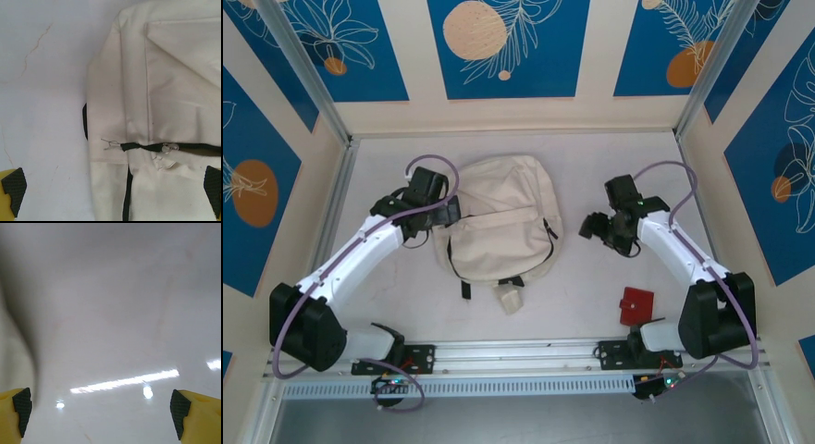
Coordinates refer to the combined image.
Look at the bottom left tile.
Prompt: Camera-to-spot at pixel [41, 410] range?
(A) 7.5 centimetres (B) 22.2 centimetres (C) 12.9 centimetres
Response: B

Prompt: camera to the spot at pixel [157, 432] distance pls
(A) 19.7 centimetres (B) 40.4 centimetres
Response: A

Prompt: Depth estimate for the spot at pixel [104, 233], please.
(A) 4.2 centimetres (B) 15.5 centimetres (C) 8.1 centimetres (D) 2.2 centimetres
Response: B

